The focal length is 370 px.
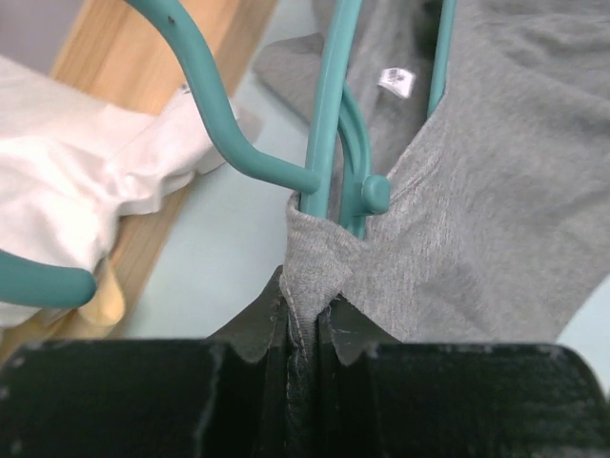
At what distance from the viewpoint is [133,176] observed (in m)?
0.345

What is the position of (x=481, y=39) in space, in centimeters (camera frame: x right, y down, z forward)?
(11.5, -12.4, 24.4)

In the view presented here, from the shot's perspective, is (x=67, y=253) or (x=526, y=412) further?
(x=67, y=253)

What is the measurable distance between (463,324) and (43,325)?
371 mm

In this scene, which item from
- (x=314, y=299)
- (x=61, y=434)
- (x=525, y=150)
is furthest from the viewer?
(x=525, y=150)

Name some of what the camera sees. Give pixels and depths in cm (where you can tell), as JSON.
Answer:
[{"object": "teal hanger", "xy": [329, 124]}, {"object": "white label", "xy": [397, 81], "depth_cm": 18.8}]

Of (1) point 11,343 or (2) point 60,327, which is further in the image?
(2) point 60,327

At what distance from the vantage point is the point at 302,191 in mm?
102

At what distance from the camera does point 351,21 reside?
10.9 centimetres

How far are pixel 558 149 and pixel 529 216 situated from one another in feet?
0.153

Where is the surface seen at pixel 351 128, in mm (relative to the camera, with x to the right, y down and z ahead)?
(14, -32, 120)

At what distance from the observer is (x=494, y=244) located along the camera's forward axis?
245mm

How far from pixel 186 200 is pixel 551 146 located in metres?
0.345

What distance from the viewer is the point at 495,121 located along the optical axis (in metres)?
0.245

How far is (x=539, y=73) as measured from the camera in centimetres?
23.9

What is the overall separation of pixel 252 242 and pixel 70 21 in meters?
0.424

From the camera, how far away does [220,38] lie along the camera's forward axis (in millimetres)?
376

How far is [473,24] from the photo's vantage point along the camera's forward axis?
24.4 centimetres
